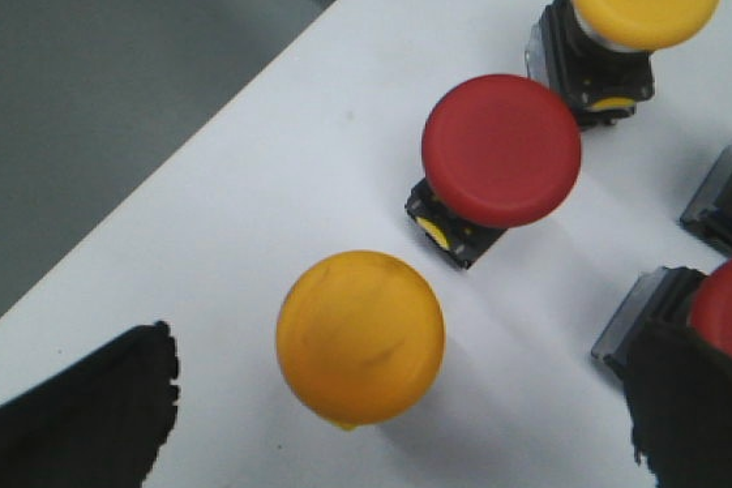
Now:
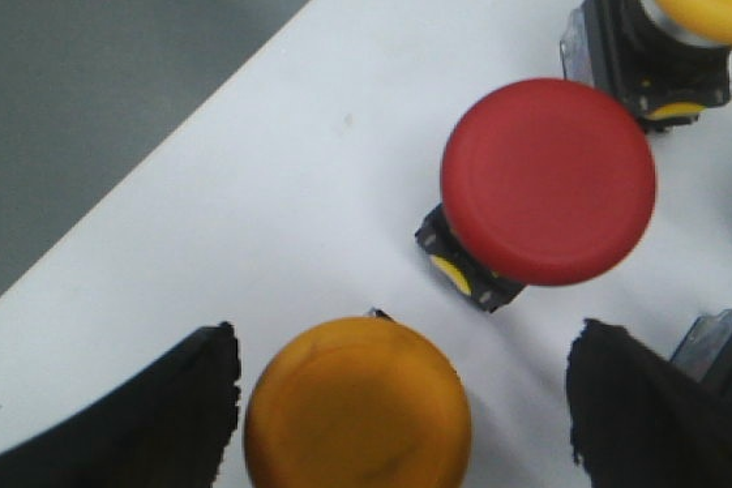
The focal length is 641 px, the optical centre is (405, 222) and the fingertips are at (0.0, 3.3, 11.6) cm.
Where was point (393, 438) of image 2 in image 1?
[385, 335]
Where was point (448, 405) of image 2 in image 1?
[426, 312]
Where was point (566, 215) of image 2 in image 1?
[514, 174]
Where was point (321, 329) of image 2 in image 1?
[333, 258]
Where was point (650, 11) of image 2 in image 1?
[582, 25]
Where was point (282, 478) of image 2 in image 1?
[303, 365]
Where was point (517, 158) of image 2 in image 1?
[478, 132]
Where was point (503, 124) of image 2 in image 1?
[467, 106]
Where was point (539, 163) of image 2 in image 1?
[494, 135]
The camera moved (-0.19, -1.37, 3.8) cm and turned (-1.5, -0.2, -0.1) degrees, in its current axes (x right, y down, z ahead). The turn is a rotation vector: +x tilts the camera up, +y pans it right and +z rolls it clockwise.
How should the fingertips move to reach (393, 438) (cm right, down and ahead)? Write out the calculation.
Same point in image 1: (385, 335)
Lens distortion: small
Corrected for the turn = (385, 335) rotated by (1.5, 0.2, 0.1) degrees = (387, 318)
Disparity in y = 318 − 438 = -120 px
Pixels from centre = 318 − 222 = 96 px
Depth = (focal length × move down − pixels from centre × move ahead) ÷ disparity = (641 × (-1.37) − 96 × 3.8) ÷ (-120) = (-878.17 − 364.8) ÷ (-120) = -1242.97 ÷ (-120) = 10.4 cm
Right of the camera = (x − centre x) × depth ÷ focal length = (393 − 405) × 10.4 ÷ 641 = -0.2 cm
Down from the camera = (y − centre y) × depth ÷ focal length = (438 − 222) × 10.4 ÷ 641 = 3.5 cm
From the fingertips = (right, down, depth) − fingertips = (-0.2, 3.5, 10.4) − (0.0, 3.3, 11.6) = (-0.2, 0.2, -1.2) cm
Between the fingers? yes
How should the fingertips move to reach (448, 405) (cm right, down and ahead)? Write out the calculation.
Same point in image 1: (426, 312)
Lens distortion: small
Corrected for the turn = (426, 312) rotated by (1.5, 0.2, 0.1) degrees = (428, 295)
Disparity in y = 295 − 405 = -110 px
Pixels from centre = 295 − 222 = 73 px
Depth = (focal length × move down − pixels from centre × move ahead) ÷ disparity = (641 × (-1.37) − 73 × 3.8) ÷ (-110) = (-878.17 − 277.4) ÷ (-110) = -1155.57 ÷ (-110) = 10.5 cm
Right of the camera = (x − centre x) × depth ÷ focal length = (448 − 405) × 10.5 ÷ 641 = 0.7 cm
Down from the camera = (y − centre y) × depth ÷ focal length = (405 − 222) × 10.5 ÷ 641 = 3.0 cm
From the fingertips = (right, down, depth) − fingertips = (0.7, 3.0, 10.5) − (0.0, 3.3, 11.6) = (0.7, -0.3, -1.1) cm
Between the fingers? yes
